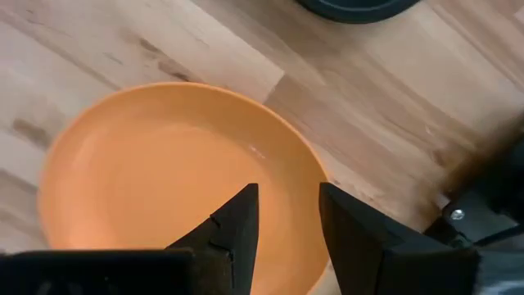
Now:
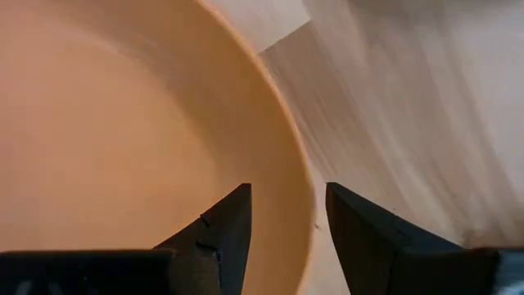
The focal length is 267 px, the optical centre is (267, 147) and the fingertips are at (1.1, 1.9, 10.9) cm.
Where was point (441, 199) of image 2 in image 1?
[407, 138]
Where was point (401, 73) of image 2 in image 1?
[346, 78]
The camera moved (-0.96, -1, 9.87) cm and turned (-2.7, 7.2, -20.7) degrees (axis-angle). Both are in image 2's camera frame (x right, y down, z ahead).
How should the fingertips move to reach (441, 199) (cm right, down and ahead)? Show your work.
In image 1: (407, 138)
Lens distortion: small
With the camera's turn undone = (407, 138) rotated by (2.7, -7.2, 20.7) degrees = (364, 168)
Parallax in x = 364 − 441 = -77 px
Pixels from centre = 364 − 267 = 97 px
Depth = (focal length × move right − pixels from centre × move ahead) / parallax = (267 × (-0.96) − 97 × 9.87) / (-77) = (-256.32 − 957.39) / (-77) = -1213.71 / (-77) = 15.8 cm
Right of the camera ≈ 10.5 cm
Down from the camera ≈ 3.1 cm
From the fingertips = (right, down, depth) − fingertips = (10.5, 3.1, 15.8) − (1.1, 1.9, 10.9) = (9.4, 1.2, 4.9) cm
If I closed now, would that point be between the fingertips? no
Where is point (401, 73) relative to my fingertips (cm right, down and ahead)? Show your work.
In image 1: (346, 78)
Lens distortion: small
With the camera's turn undone = (346, 78) rotated by (2.7, -7.2, 20.7) degrees = (333, 93)
Parallax in x = 333 − 401 = -68 px
Pixels from centre = 333 − 267 = 66 px
Depth = (focal length × move right − pixels from centre × move ahead) / parallax = (267 × (-0.96) − 66 × 9.87) / (-68) = (-256.32 − 651.42) / (-68) = -907.74 / (-68) = 13.3 cm
Right of the camera = (x − centre x) × depth / focal length = (401 − 267) × 13.3 / 267 = 6.7 cm
Down from the camera = (y − centre y) × depth / focal length = (73 − 147) × 13.3 / 267 = -3.7 cm
From the fingertips = (right, down, depth) − fingertips = (6.7, -3.7, 13.3) − (1.1, 1.9, 10.9) = (5.6, -5.6, 2.4) cm
If I closed now, would that point be between the fingertips? no
